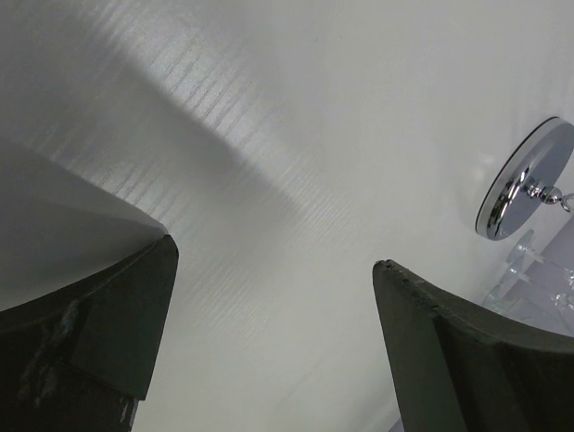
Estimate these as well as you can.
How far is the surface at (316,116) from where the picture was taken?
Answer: The scene depth at the surface at (316,116) is 16.5 centimetres.
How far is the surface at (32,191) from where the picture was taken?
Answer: The scene depth at the surface at (32,191) is 10.8 centimetres.
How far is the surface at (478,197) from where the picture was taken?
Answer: The scene depth at the surface at (478,197) is 36.1 centimetres.
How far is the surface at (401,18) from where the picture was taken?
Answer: The scene depth at the surface at (401,18) is 16.5 centimetres.
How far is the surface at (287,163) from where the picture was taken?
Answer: The scene depth at the surface at (287,163) is 16.9 centimetres.
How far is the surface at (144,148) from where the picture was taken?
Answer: The scene depth at the surface at (144,148) is 12.3 centimetres.
